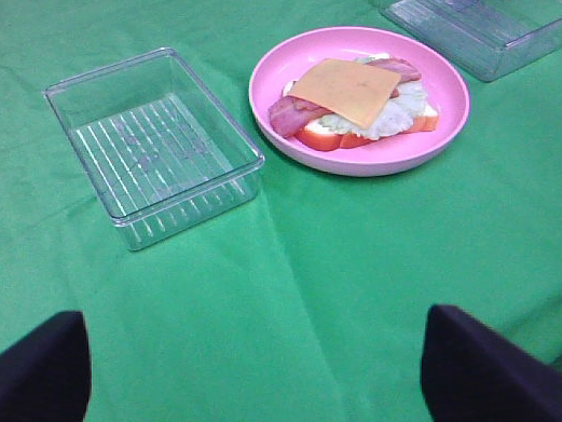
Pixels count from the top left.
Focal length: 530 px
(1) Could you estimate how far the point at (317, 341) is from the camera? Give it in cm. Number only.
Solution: 38.6
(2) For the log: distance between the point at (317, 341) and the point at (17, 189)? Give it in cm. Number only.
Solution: 29.9
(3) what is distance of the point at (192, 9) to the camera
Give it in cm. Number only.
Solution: 67.4
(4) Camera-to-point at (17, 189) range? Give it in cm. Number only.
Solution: 47.1
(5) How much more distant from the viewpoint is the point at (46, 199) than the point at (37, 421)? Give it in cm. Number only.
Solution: 37.2
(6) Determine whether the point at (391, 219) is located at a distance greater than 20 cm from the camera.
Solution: yes
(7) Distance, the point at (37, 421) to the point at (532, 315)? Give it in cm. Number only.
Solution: 39.7
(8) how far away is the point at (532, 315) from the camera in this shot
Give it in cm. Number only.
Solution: 41.3
